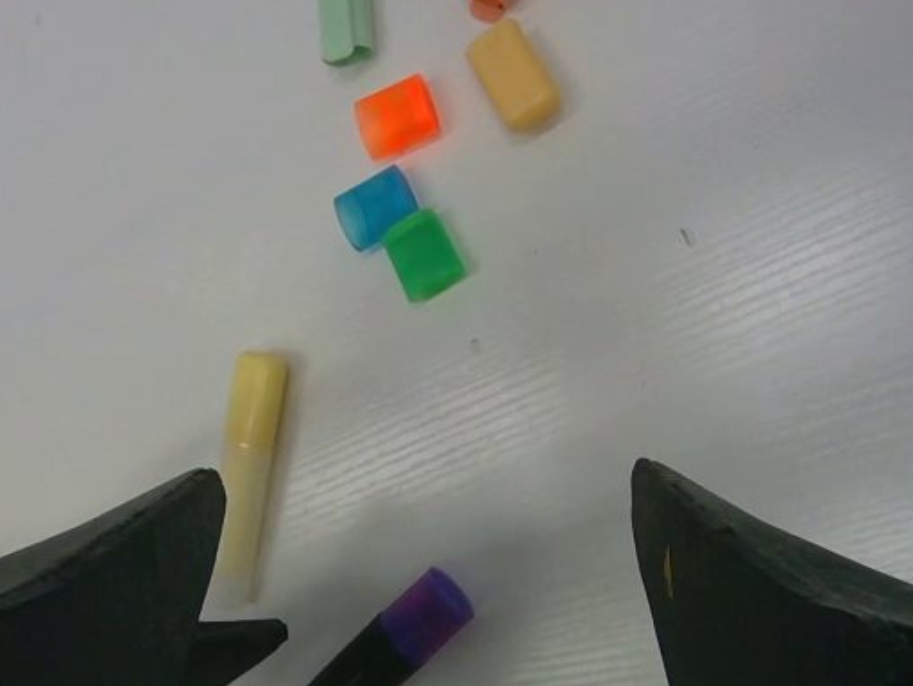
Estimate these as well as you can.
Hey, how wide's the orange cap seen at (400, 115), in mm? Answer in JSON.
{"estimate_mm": 32}
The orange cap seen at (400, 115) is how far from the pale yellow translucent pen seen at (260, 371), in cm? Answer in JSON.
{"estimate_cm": 12.4}
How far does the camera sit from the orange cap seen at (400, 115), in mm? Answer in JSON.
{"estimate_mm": 293}
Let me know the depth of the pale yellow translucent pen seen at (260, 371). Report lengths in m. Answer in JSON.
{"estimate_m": 0.309}
